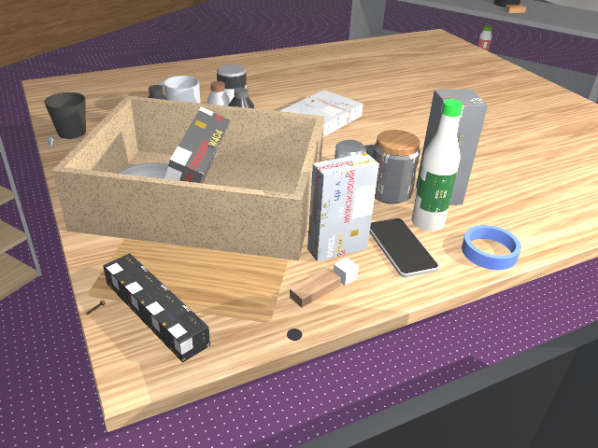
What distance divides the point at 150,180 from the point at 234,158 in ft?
1.01

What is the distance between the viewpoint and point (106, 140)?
1.04 meters

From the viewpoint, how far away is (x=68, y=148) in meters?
1.20

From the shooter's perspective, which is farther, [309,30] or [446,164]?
[309,30]

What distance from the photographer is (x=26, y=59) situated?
3722mm

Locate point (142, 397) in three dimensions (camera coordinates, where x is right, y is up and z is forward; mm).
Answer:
(-194, -215, 704)

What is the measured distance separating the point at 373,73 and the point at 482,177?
585mm

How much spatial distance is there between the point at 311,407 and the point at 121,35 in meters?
3.47

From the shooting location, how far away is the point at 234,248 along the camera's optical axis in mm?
935

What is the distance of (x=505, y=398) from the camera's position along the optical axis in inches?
23.67

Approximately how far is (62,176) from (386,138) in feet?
1.83

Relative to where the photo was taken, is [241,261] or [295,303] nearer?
[295,303]

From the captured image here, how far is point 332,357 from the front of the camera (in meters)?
1.79

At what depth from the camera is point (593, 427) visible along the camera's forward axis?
2.615ft

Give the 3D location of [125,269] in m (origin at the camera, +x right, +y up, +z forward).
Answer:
(-0.255, -0.067, 0.836)

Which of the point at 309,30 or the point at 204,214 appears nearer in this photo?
the point at 204,214

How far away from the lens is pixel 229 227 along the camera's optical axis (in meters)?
0.91
